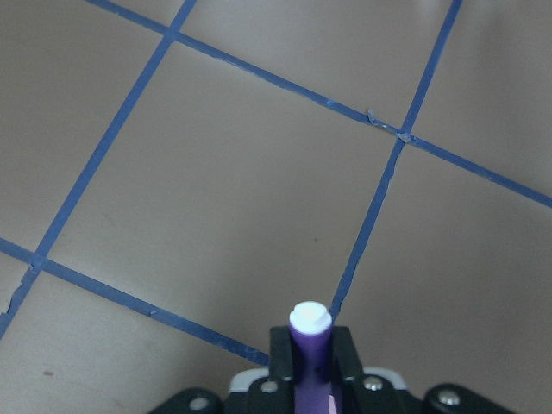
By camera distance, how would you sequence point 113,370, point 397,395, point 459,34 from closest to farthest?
point 397,395
point 113,370
point 459,34

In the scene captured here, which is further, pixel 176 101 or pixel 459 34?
pixel 459 34

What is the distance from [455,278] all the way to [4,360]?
0.383m

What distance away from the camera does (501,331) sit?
35.7cm

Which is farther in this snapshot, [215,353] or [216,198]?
[216,198]

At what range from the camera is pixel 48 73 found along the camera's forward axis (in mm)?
366

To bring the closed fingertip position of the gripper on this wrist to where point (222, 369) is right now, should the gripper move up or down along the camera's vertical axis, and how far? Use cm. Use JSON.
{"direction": "down", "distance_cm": 7.4}

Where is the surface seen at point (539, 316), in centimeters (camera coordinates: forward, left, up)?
(36.3, -23.8, -9.8)

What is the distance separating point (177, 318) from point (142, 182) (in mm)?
122

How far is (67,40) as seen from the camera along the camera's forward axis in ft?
1.230

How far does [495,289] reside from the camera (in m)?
0.364

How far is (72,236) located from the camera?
1.106 feet

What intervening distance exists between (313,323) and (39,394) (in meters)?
0.277

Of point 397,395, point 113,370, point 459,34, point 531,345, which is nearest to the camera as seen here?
point 397,395

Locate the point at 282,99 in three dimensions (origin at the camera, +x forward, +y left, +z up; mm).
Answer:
(384, -4, 105)

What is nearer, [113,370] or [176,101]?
[113,370]

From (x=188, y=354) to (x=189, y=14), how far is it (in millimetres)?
319

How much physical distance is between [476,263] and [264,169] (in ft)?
0.700

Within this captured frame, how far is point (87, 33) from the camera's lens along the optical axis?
0.378 meters

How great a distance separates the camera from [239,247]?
349 mm

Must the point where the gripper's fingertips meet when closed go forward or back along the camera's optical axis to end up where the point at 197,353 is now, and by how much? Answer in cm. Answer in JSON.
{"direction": "forward", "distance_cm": 16.7}

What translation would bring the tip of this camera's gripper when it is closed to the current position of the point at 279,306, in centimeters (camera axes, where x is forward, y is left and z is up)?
(18.1, 1.2, -2.6)

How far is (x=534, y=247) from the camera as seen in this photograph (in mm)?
377

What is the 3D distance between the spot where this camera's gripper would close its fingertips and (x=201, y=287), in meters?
0.195

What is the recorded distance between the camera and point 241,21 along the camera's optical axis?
1.305ft

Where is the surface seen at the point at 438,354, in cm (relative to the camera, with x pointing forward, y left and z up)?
(34.6, -13.9, -12.7)

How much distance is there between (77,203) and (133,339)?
12.5 cm
